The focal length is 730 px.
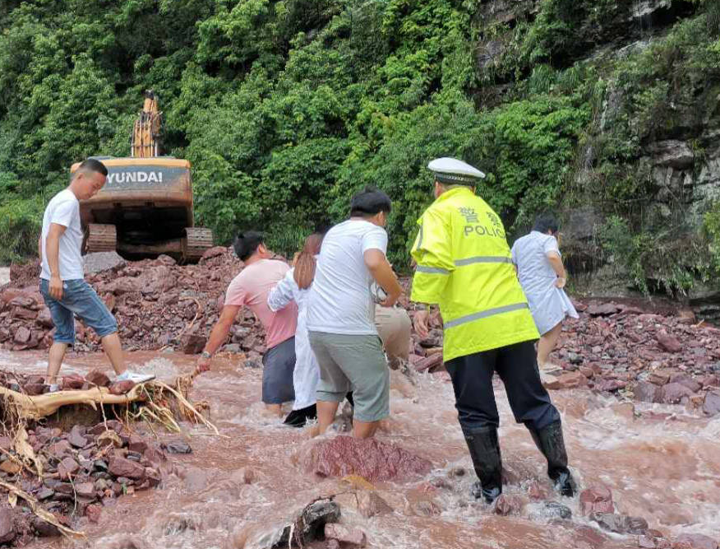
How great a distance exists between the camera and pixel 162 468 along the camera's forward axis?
3.76 meters

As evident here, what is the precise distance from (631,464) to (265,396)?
2421mm

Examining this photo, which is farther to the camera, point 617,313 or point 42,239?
point 617,313

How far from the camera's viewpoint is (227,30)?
20124 mm

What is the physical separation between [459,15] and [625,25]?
443 cm

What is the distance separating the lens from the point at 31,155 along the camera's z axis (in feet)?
77.5

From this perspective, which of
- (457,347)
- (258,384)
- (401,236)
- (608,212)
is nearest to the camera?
(457,347)

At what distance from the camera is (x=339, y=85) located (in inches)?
706

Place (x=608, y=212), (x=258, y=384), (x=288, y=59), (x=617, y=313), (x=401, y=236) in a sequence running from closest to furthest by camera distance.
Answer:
(x=258, y=384), (x=617, y=313), (x=608, y=212), (x=401, y=236), (x=288, y=59)

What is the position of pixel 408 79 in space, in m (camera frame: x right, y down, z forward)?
(1.09, -4.42, 16.44)

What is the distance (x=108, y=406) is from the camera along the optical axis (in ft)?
14.1

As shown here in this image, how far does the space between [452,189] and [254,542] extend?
187 cm

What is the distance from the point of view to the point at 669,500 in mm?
3693

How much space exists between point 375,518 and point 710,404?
3.40 meters

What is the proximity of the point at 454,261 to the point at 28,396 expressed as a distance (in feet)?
7.91

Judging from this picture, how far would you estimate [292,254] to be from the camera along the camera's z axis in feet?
52.5

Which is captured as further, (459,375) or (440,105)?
(440,105)

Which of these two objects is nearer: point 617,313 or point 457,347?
point 457,347

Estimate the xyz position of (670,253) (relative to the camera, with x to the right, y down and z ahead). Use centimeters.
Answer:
(428, -30, 999)

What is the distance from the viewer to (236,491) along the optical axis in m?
3.63

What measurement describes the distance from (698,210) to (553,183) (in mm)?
2415

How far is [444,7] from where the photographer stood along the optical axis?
16543mm

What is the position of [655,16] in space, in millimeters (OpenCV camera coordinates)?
(5030, -4393, 12256)
